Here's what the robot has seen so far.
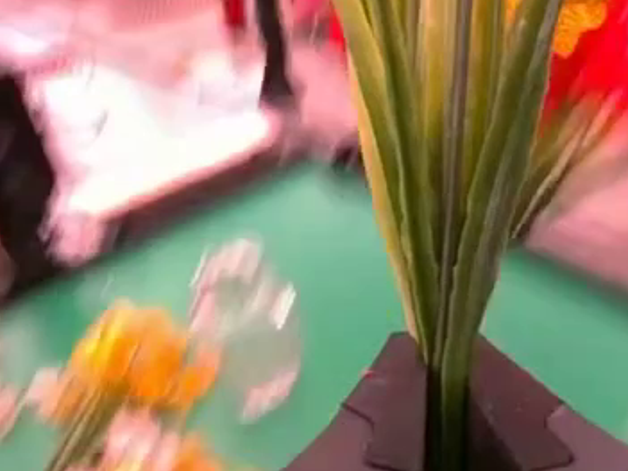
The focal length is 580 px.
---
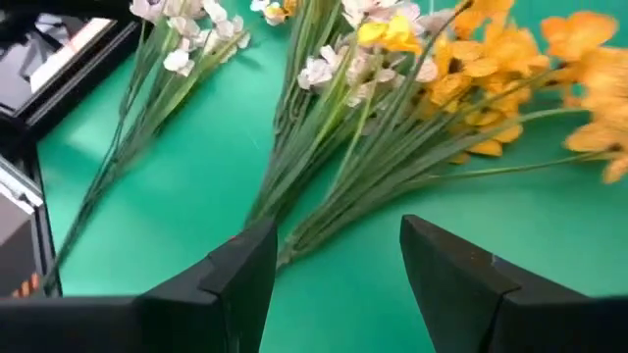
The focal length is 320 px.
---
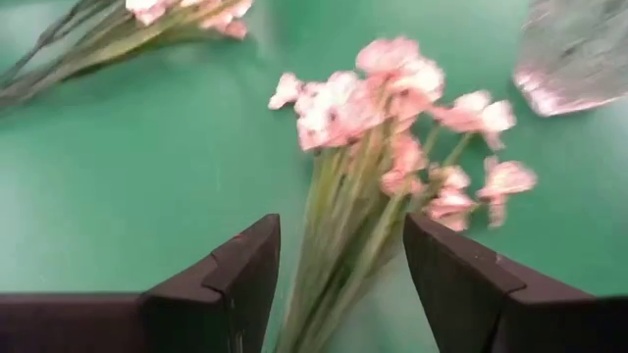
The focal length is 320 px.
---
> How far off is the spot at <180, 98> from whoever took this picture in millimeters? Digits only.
215
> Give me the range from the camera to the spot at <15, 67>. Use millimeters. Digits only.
219
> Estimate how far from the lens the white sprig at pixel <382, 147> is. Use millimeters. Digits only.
164
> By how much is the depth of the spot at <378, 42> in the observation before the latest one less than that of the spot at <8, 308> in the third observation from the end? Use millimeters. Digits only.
447
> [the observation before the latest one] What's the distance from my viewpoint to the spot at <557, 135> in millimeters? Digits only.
167
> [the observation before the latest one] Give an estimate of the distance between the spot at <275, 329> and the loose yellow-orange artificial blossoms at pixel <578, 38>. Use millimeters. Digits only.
214
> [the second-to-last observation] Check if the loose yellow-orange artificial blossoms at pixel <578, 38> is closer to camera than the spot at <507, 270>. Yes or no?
No
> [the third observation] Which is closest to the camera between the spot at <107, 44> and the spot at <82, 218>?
spot at <82, 218>
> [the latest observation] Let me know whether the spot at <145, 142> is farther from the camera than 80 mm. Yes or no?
Yes
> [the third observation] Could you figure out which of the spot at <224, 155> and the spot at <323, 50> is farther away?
spot at <323, 50>
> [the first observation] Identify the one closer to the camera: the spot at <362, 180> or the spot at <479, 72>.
spot at <479, 72>
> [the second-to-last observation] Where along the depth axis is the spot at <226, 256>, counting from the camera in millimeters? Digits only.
73
